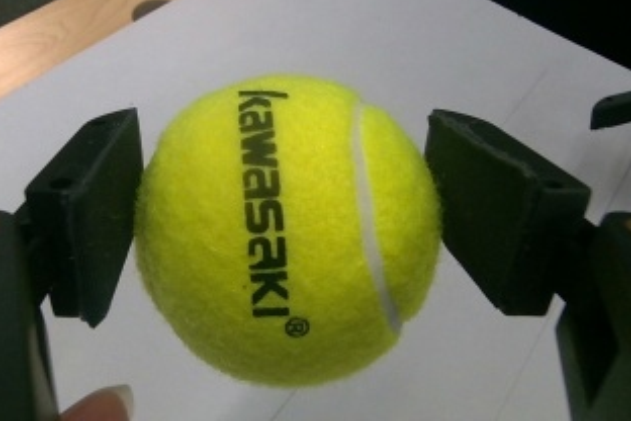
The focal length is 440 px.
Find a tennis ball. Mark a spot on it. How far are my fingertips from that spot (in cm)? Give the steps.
Where the fingertips would meet: pixel (274, 159), depth ≈ 10.8 cm
Tennis ball: pixel (288, 209), depth ≈ 6.4 cm
Ahead = object depth - fingertip depth = 6.4 - 10.8 = -4.4 cm
Right of the fingertips ≈ 0.0 cm
Down from the fingertips ≈ 0.9 cm
Distance = sqrt(ahead^2 + right^2 + down^2) = sqrt((-4.4)^2 + 0.0^2 + 0.9^2) = 4.5 cm
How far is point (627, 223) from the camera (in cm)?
7.1
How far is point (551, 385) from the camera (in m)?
0.255
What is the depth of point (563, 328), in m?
0.074
